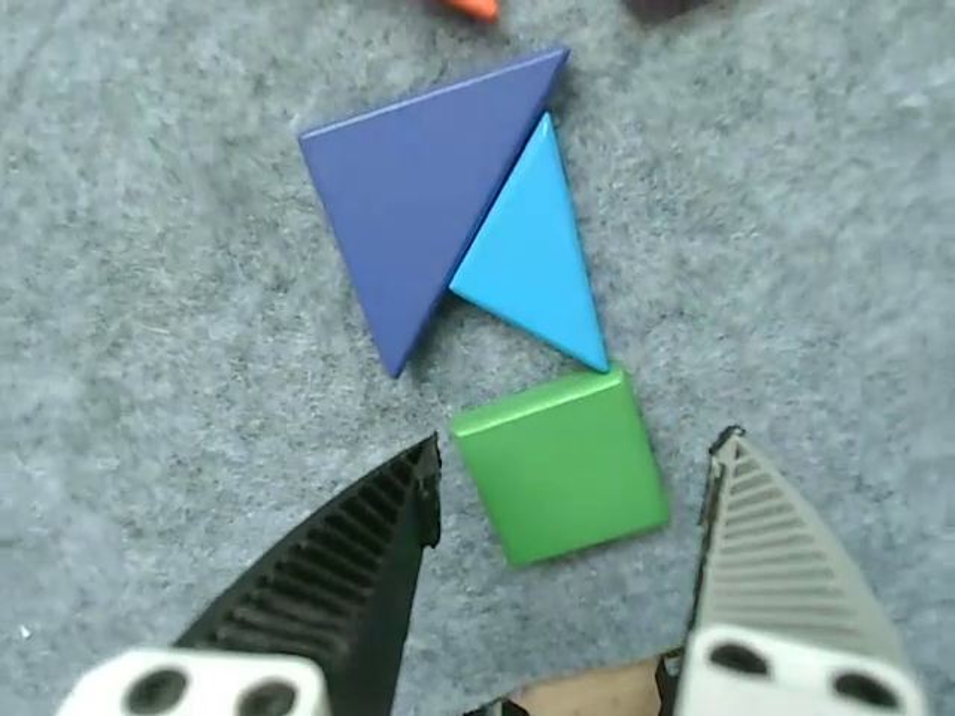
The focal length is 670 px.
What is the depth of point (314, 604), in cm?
8.8
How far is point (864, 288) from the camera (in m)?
0.127
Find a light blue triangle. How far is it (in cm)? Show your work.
Position in the image: (523, 269)
Edge pixels: (459, 268), (578, 241)
Apparent span = √((578 − 459)² + (268 − 241)²) = 122 px
Physical span ≈ 2.2 cm
Depth = focal length × physical span ÷ apparent span = 670 × 2.2 ÷ 122 = 12.1 cm
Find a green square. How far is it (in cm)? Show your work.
Position in the image: (558, 455)
Edge pixels: (479, 494), (646, 440)
Apparent span = √((646 − 479)² + (494 − 440)²) = 176 px
Physical span ≈ 3.5 cm
Depth = focal length × physical span ÷ apparent span = 670 × 3.5 ÷ 176 = 13.3 cm
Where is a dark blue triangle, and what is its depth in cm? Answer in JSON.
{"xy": [409, 175], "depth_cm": 11.4}
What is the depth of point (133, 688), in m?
0.071
